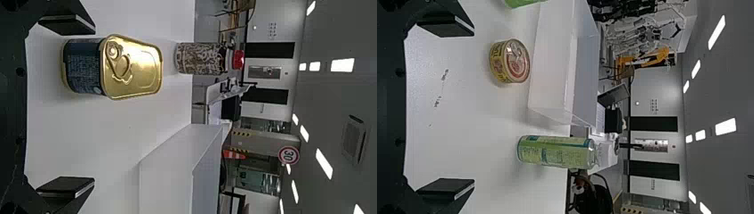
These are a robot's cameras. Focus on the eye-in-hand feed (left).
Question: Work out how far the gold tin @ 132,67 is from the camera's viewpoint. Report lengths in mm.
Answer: 191 mm

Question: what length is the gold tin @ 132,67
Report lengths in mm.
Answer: 108 mm

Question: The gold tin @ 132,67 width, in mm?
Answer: 55 mm

